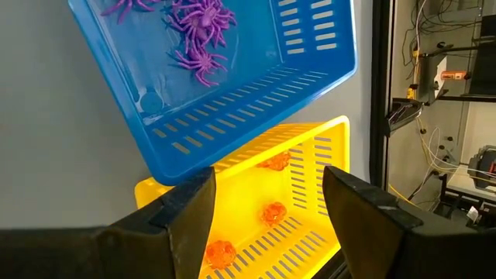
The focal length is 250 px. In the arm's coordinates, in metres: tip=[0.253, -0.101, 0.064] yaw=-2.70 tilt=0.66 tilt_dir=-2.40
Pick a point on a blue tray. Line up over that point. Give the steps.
Blue tray: pixel (232, 85)
Spot straight below the gripper: (243, 170)
Error right in the image ≈ 0.028 m (measured in the arm's xy plane; from this camera angle, the point appears left of the landing spot)
Error up in the image ≈ 0.043 m
Image right, in the arm's axes = (cos(yaw), sin(yaw)) = (cos(-2.70), sin(-2.70)) = (-0.904, -0.427)
Image up, in the arm's axes = (-sin(yaw), cos(yaw)) = (0.427, -0.904)
Move = error right × image right + error up × image up = 0.028 × (-0.904, -0.427) + 0.043 × (0.427, -0.904) = (-0.007, -0.051) m
Goal = tip + move = (0.253, -0.101) + (-0.007, -0.051) = (0.246, -0.152) m
Length of the move = √((-0.007)² + (-0.051)²) = 0.051 m
Lined up before the move (within 0.02 m)? 0.051 ≥ 0.02, so no
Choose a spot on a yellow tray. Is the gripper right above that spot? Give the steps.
Yellow tray: pixel (256, 225)
Spot straight below the gripper: (243, 170)
Error right in the image ≈ 0.055 m
Error up in the image ≈ -0.075 m
Image right, in the arm's axes = (cos(yaw), sin(yaw)) = (cos(-2.70), sin(-2.70)) = (-0.904, -0.427)
Image up, in the arm's axes = (-sin(yaw), cos(yaw)) = (0.427, -0.904)
Move = error right × image right + error up × image up = 0.055 × (-0.904, -0.427) + (-0.075) × (0.427, -0.904) = (-0.082, 0.044) m
Goal = tip + move = (0.253, -0.101) + (-0.082, 0.044) = (0.171, -0.057) m
Length of the move = √((-0.082)² + 0.044²) = 0.093 m
Lined up (within 0.02 m)? 0.093 ≥ 0.02, so no
